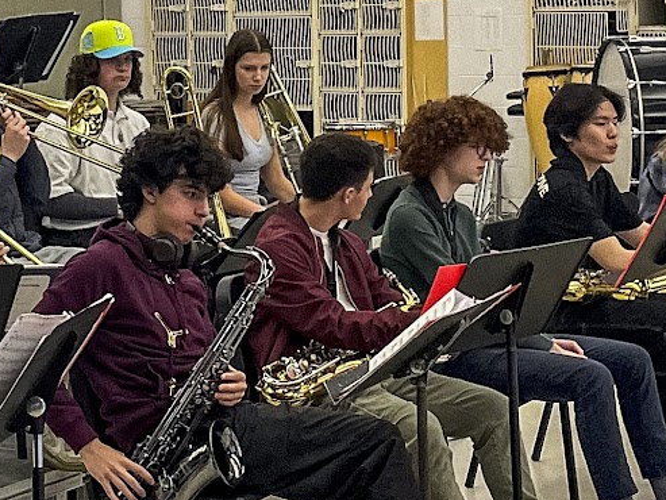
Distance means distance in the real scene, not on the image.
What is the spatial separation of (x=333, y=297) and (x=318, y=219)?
204 mm

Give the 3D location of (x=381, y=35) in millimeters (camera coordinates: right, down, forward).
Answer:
(267, -1178, 10353)

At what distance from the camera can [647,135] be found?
7.72 meters

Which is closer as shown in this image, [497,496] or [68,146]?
[497,496]

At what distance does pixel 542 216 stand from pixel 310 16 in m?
5.72

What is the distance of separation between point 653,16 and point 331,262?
18.8 feet

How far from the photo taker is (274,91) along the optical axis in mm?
6806

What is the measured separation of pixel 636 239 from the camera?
5213mm

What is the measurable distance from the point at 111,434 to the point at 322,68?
6793 mm

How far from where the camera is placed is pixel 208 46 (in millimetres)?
10747

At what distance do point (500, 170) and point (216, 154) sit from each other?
6001mm

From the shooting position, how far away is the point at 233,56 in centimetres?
613

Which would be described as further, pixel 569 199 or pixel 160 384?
pixel 569 199

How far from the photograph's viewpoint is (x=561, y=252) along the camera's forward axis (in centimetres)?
417

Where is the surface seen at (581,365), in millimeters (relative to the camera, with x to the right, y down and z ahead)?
(596, 277, 4542)

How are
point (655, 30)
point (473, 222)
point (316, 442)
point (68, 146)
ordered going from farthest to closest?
point (655, 30)
point (68, 146)
point (473, 222)
point (316, 442)

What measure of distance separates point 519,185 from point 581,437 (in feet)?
18.5

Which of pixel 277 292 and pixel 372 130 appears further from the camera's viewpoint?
pixel 372 130

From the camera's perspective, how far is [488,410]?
4.31 m

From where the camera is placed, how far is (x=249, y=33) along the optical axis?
6.28m

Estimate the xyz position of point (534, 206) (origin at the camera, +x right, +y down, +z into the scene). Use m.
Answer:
(0.53, -0.11, 4.94)

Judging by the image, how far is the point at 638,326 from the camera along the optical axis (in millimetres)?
5050

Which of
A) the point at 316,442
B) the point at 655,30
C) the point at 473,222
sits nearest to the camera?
the point at 316,442
